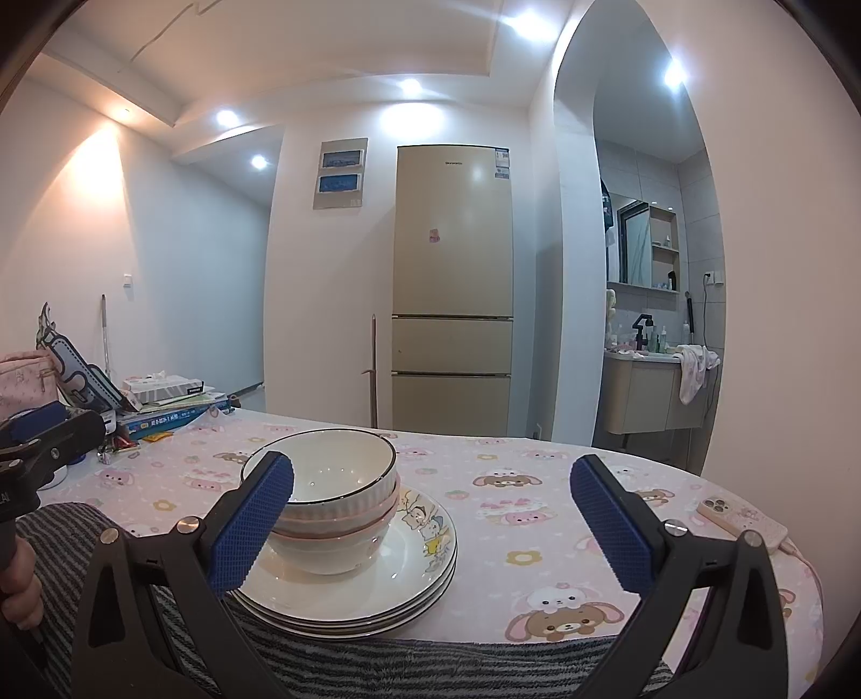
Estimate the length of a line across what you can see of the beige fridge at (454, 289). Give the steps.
Physical size ~ 51.5 cm
Opposite edges: (393, 288), (511, 291)
Size in pixels = sqrt((511 - 393)**2 + (291 - 288)**2) = 118 px
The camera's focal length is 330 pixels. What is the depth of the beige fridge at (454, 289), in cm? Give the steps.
Depth = focal length * physical size / size in pixels = 330 * 51.5 / 118 = 144.0 cm
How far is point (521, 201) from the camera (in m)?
1.833
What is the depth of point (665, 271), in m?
1.806
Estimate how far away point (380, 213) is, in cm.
185.1
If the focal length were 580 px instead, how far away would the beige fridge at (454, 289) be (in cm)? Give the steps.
Depth = focal length * physical size / size in pixels = 580 * 51.5 / 118 = 253.1 cm
